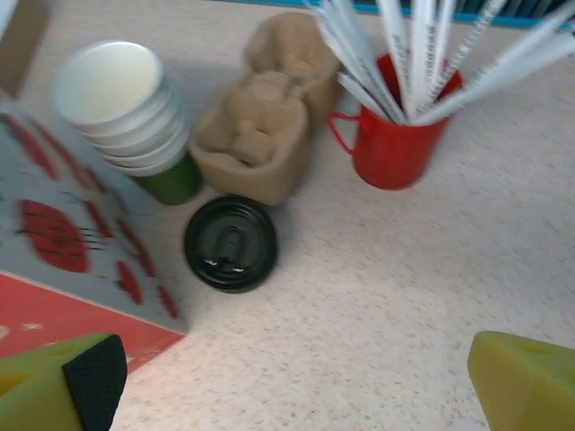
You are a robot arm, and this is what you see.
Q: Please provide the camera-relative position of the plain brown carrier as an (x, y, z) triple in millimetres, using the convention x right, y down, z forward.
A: [-34, -90, 376]
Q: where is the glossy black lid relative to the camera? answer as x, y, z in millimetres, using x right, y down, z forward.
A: [-57, 24, 349]
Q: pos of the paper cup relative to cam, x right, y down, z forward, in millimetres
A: [-150, -110, 298]
